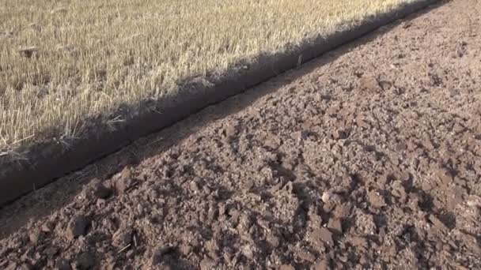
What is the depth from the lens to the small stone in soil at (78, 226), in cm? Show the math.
Edge pixels: (77, 214), (77, 237)
Physical span across the view ~ 15.6 cm
Apparent span = 237 - 214 = 23 px
Focal length ~ 410 px
Distance = focal length * physical span / apparent span = 410 * 15.6 / 23 = 278.1 cm
